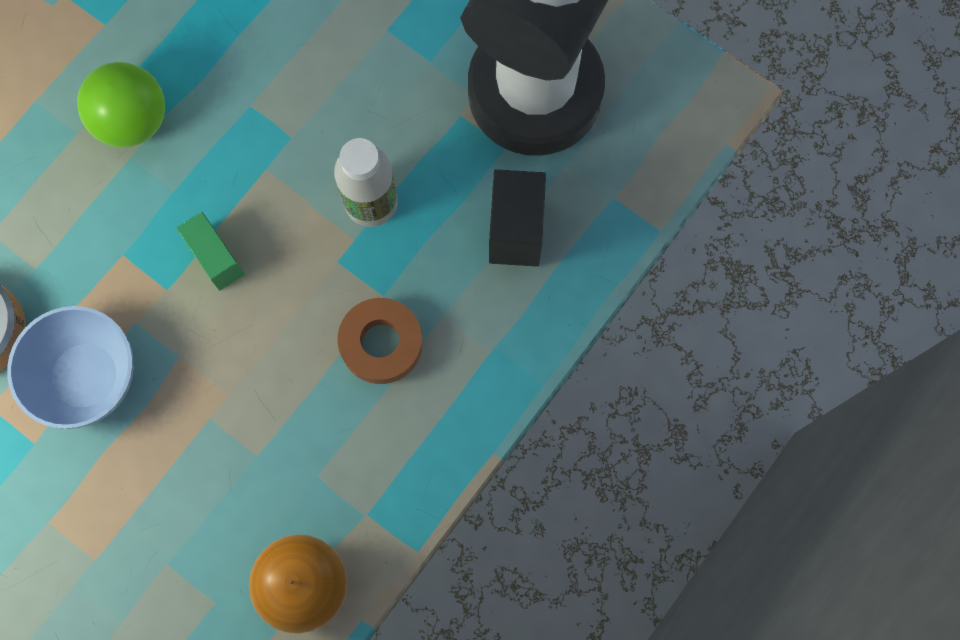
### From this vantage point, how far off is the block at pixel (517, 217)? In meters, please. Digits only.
1.01

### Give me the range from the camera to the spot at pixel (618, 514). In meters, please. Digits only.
1.96

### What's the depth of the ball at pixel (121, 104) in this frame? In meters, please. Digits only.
1.03

